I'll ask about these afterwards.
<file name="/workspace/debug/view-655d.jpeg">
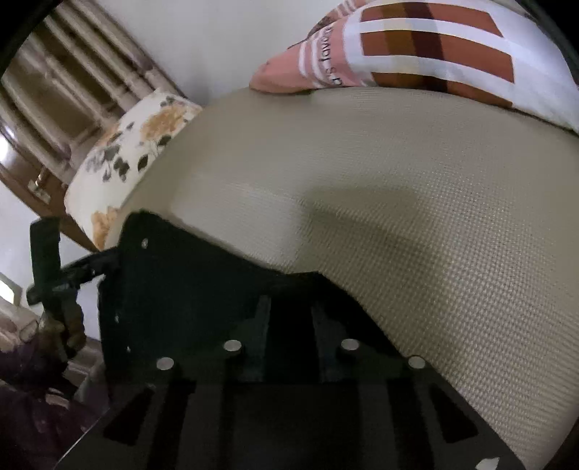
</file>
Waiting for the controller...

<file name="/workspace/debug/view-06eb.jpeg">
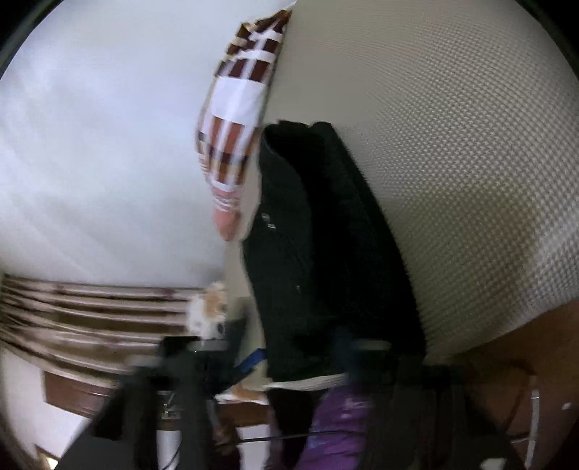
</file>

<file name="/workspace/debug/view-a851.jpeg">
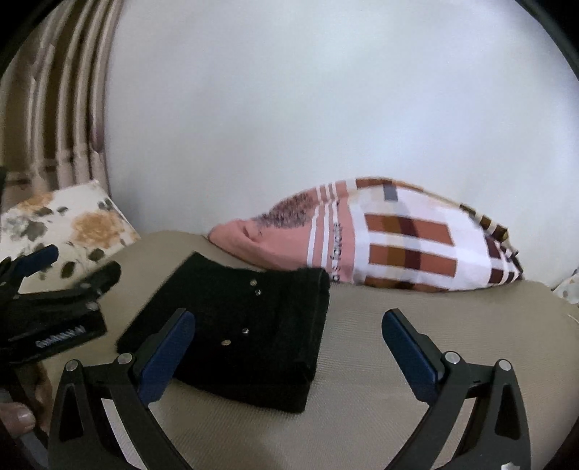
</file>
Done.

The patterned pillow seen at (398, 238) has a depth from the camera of thirty-three centimetres.
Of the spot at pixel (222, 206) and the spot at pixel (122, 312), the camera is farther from the spot at pixel (222, 206).
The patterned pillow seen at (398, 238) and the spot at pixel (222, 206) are fifty centimetres apart.
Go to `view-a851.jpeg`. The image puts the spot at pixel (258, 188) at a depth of fifty-eight centimetres.
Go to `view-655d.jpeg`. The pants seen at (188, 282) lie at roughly sixteen centimetres from the camera.
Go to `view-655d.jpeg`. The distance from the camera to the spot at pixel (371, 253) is eleven centimetres.
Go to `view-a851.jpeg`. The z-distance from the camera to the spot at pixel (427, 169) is forty-three centimetres.
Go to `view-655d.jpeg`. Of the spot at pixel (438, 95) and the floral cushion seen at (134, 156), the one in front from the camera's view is the spot at pixel (438, 95).
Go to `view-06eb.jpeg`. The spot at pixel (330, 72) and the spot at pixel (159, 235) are ninety-eight centimetres apart.
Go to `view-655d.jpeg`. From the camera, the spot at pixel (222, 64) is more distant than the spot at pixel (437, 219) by forty-four centimetres.
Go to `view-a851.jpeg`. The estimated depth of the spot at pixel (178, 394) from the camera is eighteen centimetres.
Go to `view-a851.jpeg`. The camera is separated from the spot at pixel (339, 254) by thirty-four centimetres.
